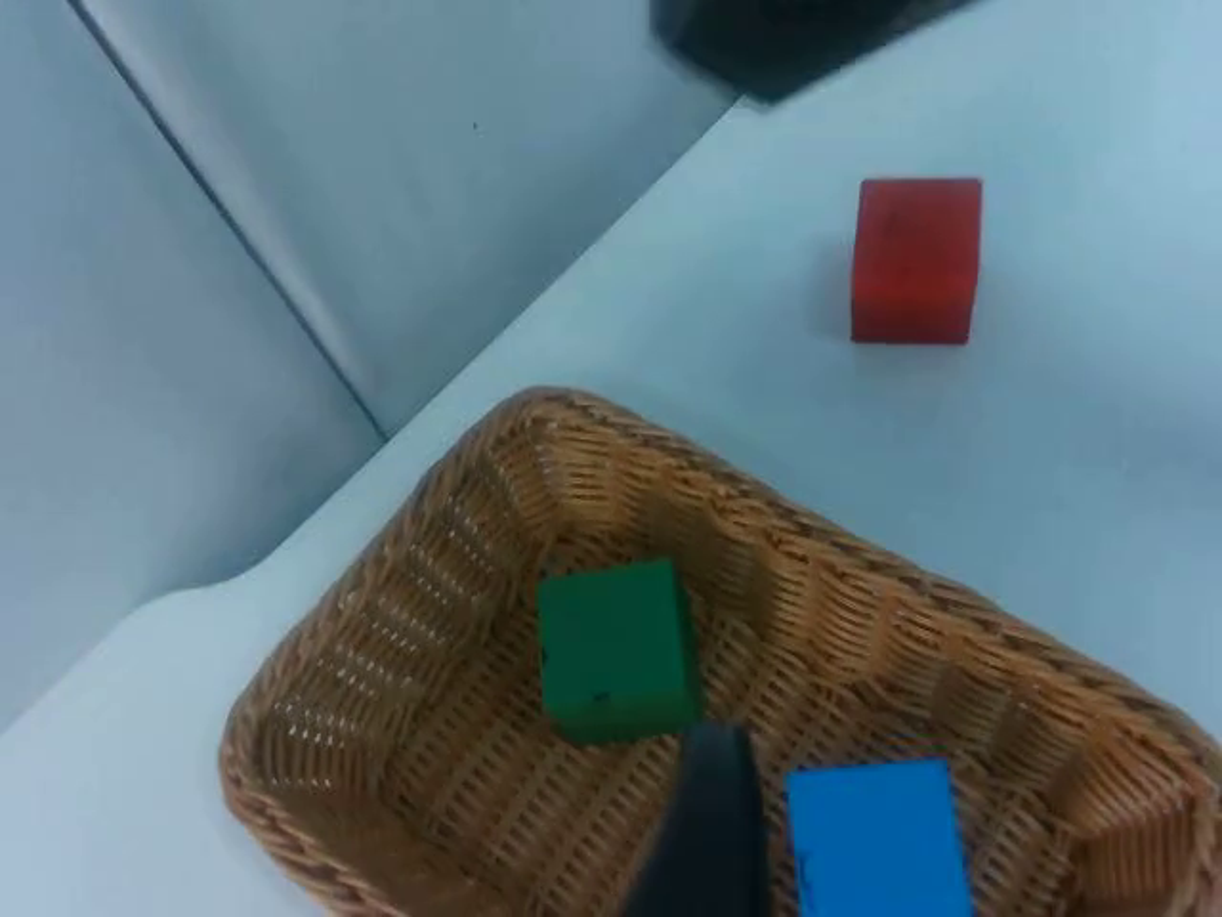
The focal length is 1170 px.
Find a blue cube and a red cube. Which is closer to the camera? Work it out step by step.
Blue cube: at (875, 837), depth ~ 35.3 cm
Red cube: at (919, 260), depth ~ 46.7 cm
Depths: 35.3 < 46.7
Answer: blue cube
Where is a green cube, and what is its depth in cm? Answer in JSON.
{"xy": [615, 650], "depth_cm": 39.9}
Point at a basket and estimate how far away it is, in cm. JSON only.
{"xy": [382, 650], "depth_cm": 44.2}
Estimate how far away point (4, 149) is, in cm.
36.4
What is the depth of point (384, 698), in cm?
44.9
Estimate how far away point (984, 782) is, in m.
0.404
